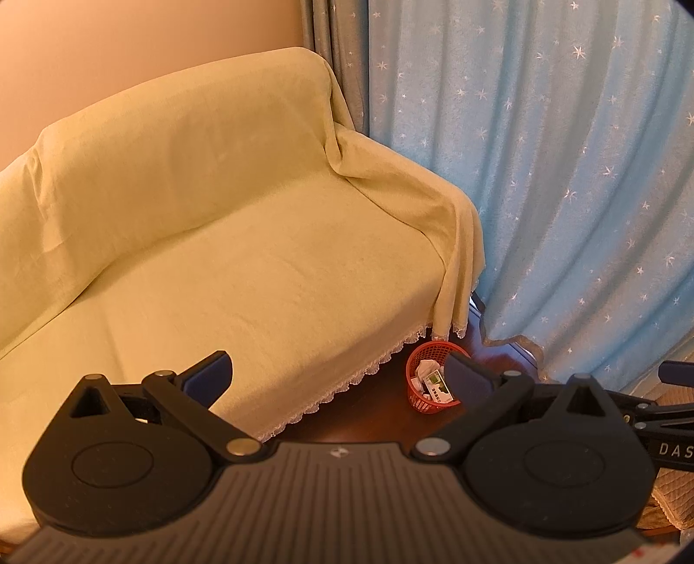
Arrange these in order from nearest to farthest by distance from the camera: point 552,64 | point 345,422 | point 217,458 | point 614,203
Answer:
point 217,458
point 552,64
point 614,203
point 345,422

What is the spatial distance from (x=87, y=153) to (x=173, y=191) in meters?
0.214

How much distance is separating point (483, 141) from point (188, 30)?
715mm

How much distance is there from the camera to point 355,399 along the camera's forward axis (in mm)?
861

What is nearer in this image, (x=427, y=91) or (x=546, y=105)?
(x=546, y=105)

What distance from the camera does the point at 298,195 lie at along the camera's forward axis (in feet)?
2.436

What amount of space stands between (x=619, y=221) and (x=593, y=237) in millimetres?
86

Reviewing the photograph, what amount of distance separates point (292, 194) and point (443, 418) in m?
0.730

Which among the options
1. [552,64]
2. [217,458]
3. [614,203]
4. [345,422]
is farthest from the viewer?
[345,422]

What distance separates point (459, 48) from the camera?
0.486m

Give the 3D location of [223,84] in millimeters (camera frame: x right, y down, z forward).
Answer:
(-245, -406, 532)

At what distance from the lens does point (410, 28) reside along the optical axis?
1.665ft

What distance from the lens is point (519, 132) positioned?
1.795ft

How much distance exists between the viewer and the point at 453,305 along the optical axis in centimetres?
78.0

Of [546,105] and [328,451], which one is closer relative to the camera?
[328,451]

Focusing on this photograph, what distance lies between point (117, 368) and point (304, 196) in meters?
0.561

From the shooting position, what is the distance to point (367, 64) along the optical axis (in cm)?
62.5

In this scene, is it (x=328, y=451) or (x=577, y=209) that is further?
(x=577, y=209)

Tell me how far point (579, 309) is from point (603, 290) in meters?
0.093

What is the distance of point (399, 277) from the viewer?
2.204ft

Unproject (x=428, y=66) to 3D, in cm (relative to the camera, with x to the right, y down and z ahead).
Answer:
(17.9, -46.2, 55.5)

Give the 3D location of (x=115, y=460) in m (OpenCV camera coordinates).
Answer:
(-0.048, 0.037, 0.048)

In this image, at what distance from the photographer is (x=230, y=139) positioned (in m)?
0.603
